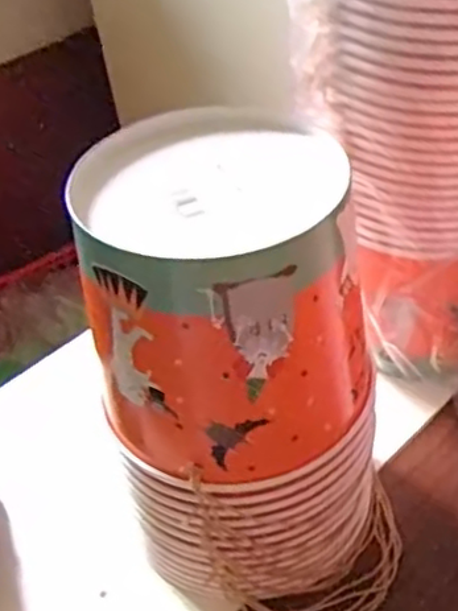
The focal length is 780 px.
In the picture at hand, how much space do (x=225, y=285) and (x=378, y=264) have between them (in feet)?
0.682

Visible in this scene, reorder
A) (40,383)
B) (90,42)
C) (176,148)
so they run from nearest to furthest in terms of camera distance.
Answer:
(176,148) < (40,383) < (90,42)

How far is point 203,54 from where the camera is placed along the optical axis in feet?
4.052

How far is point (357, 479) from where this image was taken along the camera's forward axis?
0.453 meters

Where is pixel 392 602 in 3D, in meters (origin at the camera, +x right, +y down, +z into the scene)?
(0.102, 0.186, 0.463)

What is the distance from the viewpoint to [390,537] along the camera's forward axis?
0.496 meters

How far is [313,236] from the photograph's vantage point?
0.341 meters

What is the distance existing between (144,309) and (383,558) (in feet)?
0.825

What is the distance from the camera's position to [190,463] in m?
0.394

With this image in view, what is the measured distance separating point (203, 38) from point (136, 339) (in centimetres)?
95.9

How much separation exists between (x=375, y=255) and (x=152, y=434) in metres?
0.208

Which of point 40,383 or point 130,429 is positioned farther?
point 40,383

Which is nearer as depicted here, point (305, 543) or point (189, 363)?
point (189, 363)

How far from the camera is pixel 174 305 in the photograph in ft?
1.128

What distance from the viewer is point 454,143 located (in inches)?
17.45

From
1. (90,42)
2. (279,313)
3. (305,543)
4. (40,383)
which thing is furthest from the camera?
(90,42)

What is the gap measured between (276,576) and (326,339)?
6.91 inches

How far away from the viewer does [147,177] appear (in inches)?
15.35

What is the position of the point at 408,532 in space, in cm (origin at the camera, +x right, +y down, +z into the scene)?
(12.0, 15.1, 49.8)

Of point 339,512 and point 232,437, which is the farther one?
point 339,512

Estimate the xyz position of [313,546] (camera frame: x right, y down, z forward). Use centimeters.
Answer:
(5.1, 14.6, 45.5)

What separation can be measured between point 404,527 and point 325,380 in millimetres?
175

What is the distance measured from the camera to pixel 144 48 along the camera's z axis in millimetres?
1181
